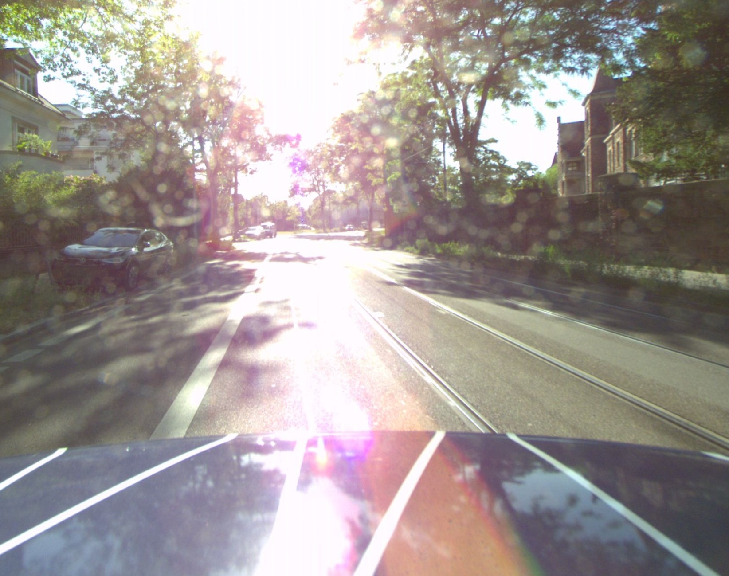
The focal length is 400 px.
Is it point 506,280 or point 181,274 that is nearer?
point 506,280

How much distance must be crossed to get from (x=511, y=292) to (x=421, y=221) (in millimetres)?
22297

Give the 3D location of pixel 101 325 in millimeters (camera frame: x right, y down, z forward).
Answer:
(-4806, 701, 6859)

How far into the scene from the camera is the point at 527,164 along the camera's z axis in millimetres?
77861

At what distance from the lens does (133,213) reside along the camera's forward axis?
79.5 ft

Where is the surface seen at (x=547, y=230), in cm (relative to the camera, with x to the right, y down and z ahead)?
(704, -236, 1711)

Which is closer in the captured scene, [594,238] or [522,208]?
[594,238]

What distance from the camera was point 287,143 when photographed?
34711 millimetres

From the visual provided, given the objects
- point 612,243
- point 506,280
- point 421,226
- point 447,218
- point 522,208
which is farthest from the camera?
point 421,226

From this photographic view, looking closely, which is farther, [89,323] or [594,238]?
[594,238]

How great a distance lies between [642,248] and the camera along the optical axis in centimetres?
1310

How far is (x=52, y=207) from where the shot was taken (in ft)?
49.3

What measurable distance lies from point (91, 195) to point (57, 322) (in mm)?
17754

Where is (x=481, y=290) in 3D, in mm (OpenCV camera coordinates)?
(2798, -13, 10758)

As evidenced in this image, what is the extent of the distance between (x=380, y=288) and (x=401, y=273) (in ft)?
11.3

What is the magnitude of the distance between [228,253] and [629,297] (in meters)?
21.2

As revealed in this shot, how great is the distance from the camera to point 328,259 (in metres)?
18.5

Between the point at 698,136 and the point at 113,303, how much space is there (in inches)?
857

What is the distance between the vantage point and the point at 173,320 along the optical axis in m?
7.20

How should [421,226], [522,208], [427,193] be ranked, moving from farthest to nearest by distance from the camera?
[427,193]
[421,226]
[522,208]

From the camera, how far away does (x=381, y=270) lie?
14668mm

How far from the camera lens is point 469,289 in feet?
35.6

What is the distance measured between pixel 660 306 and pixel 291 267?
10816 millimetres
